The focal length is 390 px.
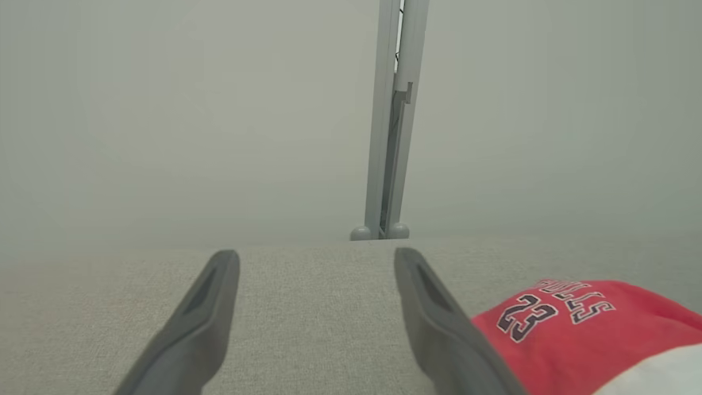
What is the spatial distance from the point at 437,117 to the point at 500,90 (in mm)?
112

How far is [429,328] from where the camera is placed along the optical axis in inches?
3.14

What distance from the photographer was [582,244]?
47.1 cm

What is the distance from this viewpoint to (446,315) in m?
0.08

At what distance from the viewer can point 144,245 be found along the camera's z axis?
0.70 m

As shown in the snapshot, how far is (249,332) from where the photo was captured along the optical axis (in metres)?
0.29

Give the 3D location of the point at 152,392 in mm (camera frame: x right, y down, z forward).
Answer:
(-33, 33, 60)

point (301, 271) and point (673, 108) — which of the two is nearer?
point (301, 271)

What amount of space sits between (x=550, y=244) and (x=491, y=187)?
0.30m

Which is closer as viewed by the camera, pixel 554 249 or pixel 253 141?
pixel 554 249

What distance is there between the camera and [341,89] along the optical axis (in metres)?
0.65

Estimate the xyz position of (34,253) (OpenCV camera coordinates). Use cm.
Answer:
(-58.7, 10.3, 67.0)

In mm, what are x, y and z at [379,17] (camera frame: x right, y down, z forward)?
(43, -271, 616)

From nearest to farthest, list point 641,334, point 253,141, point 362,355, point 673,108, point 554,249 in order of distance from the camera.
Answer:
1. point 641,334
2. point 362,355
3. point 554,249
4. point 253,141
5. point 673,108

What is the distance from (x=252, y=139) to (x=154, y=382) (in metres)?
0.62

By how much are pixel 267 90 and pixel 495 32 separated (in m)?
0.37

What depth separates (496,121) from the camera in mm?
709

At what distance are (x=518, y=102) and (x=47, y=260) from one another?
726 mm

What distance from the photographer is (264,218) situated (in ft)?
2.34

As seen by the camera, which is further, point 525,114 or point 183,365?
point 525,114

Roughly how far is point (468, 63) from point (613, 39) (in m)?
0.24

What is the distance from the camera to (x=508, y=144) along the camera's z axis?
726 mm

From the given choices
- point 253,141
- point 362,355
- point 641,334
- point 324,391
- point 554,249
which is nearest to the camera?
point 641,334
